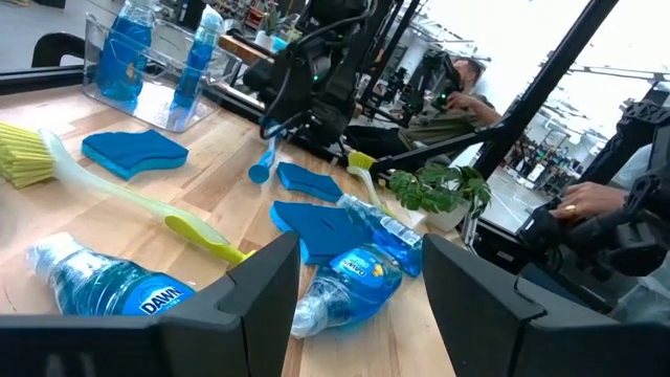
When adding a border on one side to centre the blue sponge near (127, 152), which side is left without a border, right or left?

right

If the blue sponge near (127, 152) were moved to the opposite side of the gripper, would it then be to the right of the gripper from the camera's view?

yes

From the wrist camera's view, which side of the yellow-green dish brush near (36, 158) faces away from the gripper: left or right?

left

